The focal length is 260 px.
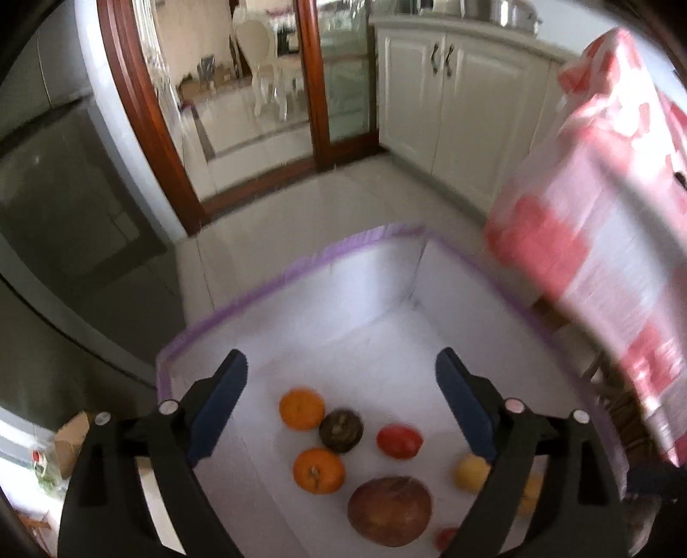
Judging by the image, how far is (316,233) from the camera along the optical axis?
3.541 ft

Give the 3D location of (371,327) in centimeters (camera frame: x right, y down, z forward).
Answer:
(3.1, 5.0, 28.7)

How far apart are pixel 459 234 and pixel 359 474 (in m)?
1.00

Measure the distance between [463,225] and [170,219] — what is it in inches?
52.66

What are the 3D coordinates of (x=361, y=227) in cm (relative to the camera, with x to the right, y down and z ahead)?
(7.5, -22.5, 107.6)

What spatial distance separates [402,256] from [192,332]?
0.620ft

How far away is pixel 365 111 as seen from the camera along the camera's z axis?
1.28m

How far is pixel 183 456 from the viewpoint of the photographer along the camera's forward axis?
0.05 metres

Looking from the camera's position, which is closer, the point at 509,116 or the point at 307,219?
the point at 509,116

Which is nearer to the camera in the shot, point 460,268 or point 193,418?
point 193,418

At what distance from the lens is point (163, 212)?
100.3cm

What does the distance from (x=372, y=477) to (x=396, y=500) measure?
0.06m

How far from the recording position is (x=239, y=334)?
0.20m

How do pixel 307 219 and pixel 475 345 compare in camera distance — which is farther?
pixel 307 219

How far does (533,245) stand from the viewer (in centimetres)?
11.6

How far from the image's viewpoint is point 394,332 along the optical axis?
0.28m

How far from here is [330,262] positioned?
0.21 metres

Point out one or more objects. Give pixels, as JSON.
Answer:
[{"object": "white chair", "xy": [266, 73]}, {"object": "cardboard box", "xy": [71, 442]}, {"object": "dark grey panel", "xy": [65, 206]}]
